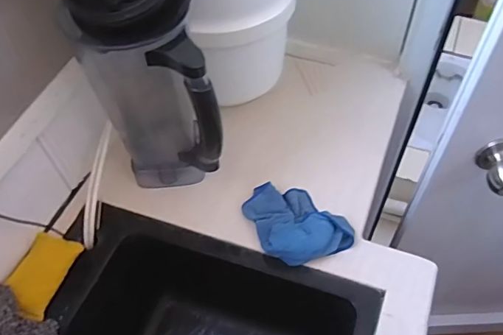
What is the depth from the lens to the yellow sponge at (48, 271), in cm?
62.7
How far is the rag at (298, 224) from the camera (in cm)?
67.6
